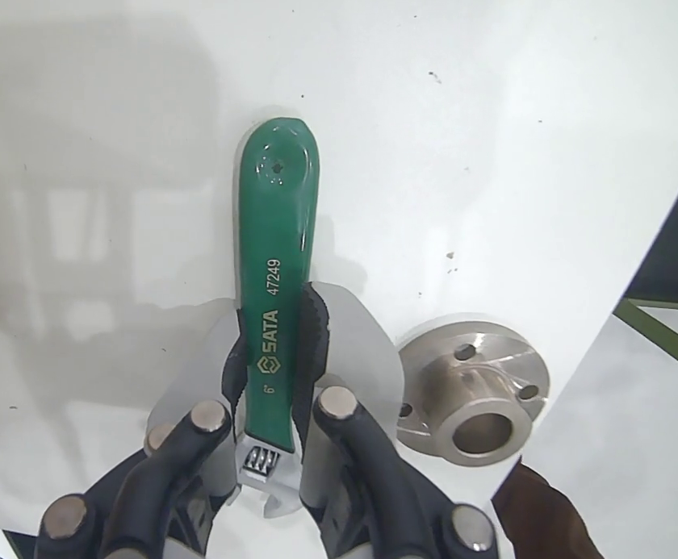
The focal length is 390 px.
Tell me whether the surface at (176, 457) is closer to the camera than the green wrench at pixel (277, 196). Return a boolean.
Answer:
true
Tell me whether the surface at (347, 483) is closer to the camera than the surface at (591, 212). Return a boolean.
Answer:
true
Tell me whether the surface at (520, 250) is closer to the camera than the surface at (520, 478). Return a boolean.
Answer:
true
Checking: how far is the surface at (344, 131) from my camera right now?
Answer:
approximately 107 mm
